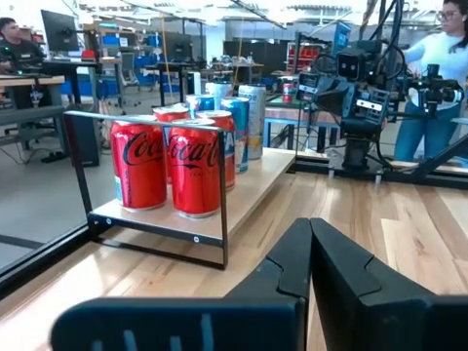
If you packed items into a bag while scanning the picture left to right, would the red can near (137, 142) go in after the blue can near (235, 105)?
No.

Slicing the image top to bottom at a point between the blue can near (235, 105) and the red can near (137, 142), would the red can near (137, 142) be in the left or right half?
Left.

